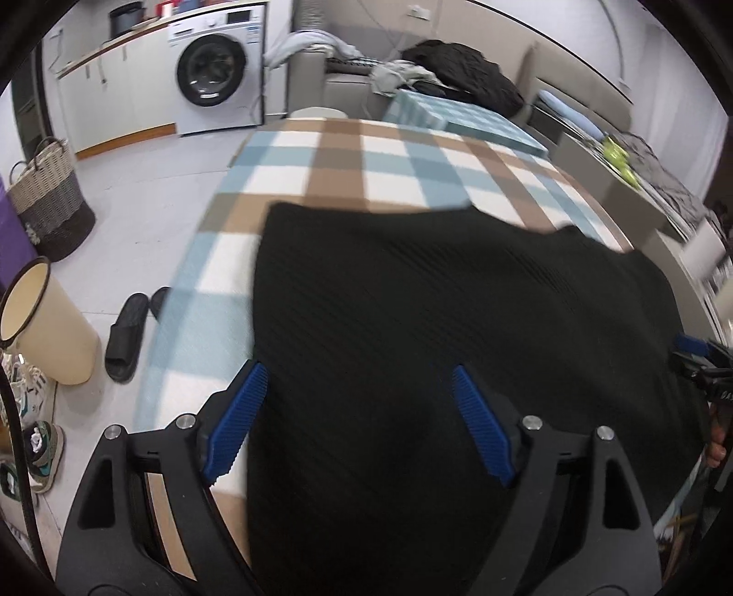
(1) How far is the point at (354, 63) from me, looking through this camera? Measure in millimetres. Format: JSON
Solution: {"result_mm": 1387}
(2) Tell me how far into the scene the black ribbed garment near (435, 321) sits, measured from the camera. Measure in millimetres. Format: JSON
Solution: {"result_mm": 192}
